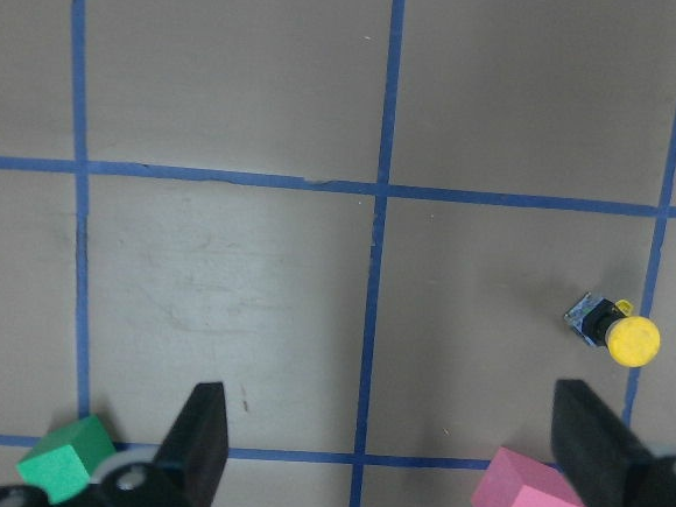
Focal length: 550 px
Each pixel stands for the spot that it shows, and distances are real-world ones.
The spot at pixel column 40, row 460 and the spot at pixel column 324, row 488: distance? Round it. around 0.23 m
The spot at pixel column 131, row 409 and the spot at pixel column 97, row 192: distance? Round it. around 0.19 m
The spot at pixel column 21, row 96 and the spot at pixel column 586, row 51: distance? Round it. around 0.44 m
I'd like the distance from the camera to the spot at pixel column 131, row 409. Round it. around 0.47 m
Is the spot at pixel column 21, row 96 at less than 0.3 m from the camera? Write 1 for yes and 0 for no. 0
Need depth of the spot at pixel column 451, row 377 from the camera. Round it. around 0.47 m
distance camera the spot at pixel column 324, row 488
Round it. around 0.49 m
